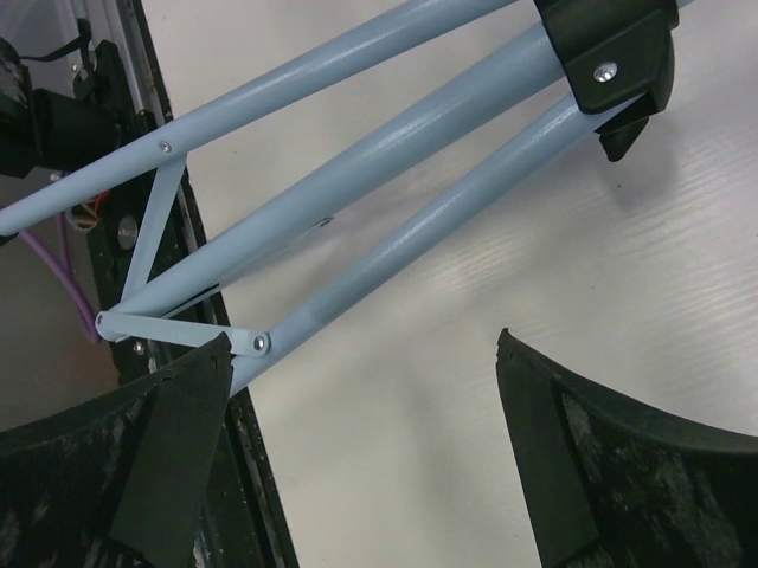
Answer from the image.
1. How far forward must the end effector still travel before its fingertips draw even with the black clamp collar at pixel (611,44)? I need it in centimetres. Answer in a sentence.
The approach depth from the fingertips to the black clamp collar at pixel (611,44) is about 5.2 centimetres.
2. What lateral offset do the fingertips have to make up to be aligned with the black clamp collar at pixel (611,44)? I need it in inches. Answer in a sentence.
The left/right gap between the gripper fingers and the black clamp collar at pixel (611,44) measures 2.8 inches right.
